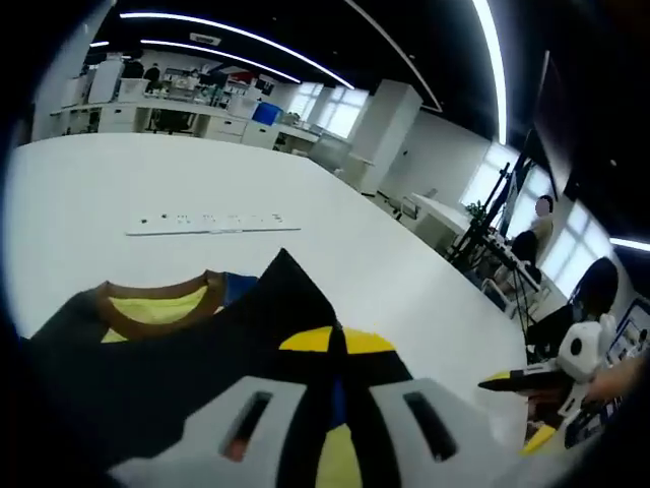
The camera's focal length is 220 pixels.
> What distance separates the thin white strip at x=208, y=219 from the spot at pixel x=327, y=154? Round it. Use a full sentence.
The direct distance between the thin white strip at x=208, y=219 and the spot at pixel x=327, y=154 works out to 8 ft.
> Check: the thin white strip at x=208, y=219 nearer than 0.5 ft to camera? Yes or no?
no
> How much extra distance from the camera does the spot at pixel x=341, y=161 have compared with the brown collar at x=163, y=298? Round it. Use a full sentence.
Depth-wise, the spot at pixel x=341, y=161 exceeds the brown collar at x=163, y=298 by 8 ft.
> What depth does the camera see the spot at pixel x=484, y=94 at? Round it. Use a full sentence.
Looking through the camera, the spot at pixel x=484, y=94 is about 8 ft away.
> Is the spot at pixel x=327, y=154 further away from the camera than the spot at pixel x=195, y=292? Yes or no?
yes
